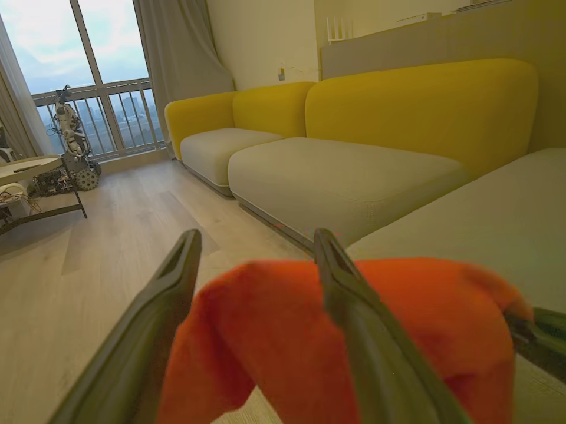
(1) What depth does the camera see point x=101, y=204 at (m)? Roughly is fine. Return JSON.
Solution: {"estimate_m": 2.21}
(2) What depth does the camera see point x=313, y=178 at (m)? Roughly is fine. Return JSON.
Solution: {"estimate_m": 1.10}
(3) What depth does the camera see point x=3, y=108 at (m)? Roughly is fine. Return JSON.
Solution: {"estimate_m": 2.47}
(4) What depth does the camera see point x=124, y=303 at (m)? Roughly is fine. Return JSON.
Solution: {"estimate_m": 1.10}
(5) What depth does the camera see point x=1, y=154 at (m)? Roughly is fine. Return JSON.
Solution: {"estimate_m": 2.26}
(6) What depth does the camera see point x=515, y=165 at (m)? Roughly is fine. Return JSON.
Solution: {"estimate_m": 0.94}
